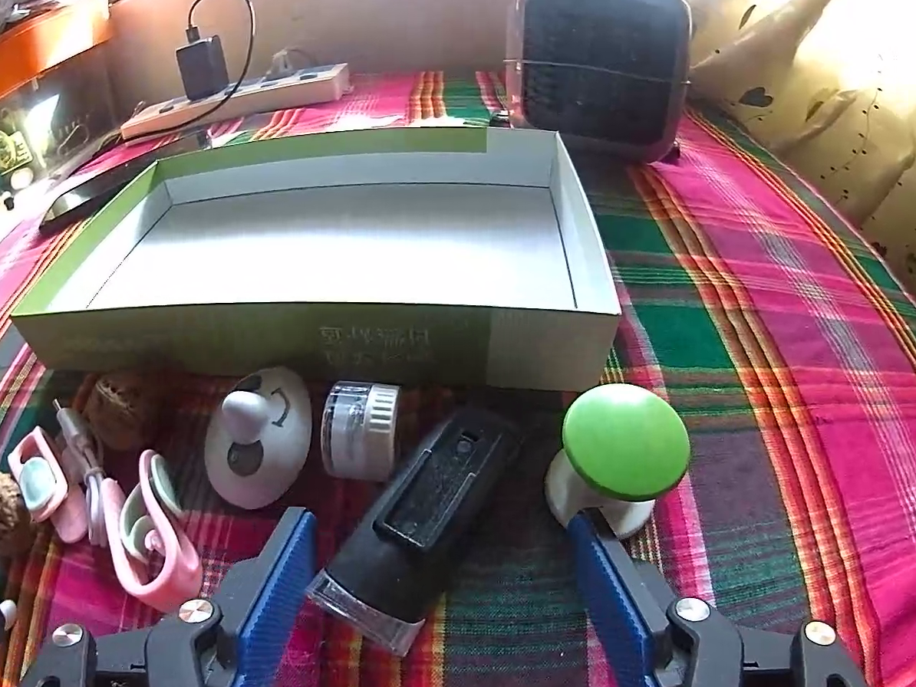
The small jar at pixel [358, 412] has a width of 0.019 metres.
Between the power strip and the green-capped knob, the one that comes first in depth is the green-capped knob.
